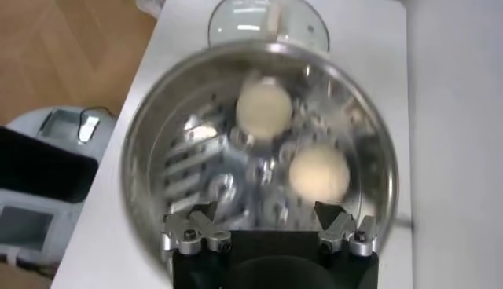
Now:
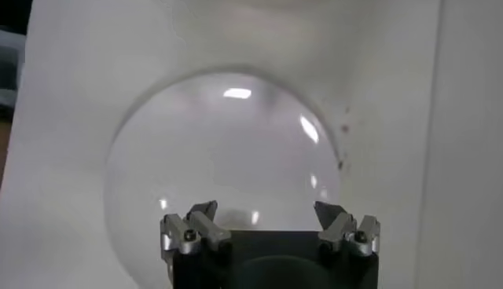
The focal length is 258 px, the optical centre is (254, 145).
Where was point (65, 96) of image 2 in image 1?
out of view
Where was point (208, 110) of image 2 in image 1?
out of view
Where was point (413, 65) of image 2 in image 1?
out of view
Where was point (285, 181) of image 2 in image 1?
out of view
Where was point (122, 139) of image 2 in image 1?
out of view
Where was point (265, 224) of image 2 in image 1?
out of view
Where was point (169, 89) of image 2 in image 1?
out of view
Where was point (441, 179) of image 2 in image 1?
out of view
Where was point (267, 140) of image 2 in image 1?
out of view
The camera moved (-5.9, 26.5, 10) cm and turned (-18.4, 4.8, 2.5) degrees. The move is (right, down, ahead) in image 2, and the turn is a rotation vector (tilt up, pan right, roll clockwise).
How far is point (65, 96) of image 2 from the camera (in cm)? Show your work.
Same point in image 1: out of view, so can't triangulate
Estimated depth ≈ 33.5 cm
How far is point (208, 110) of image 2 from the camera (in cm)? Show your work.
Same point in image 1: out of view, so can't triangulate
Estimated depth ≈ 35.2 cm
